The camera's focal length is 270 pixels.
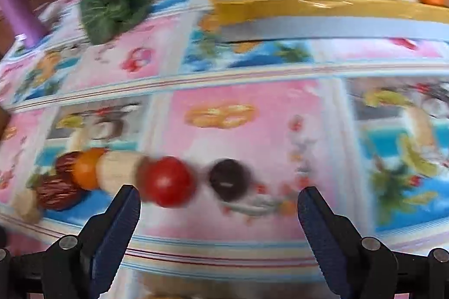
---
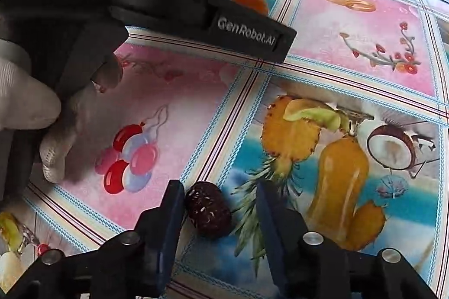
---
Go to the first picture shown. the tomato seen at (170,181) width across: 3.3 cm.
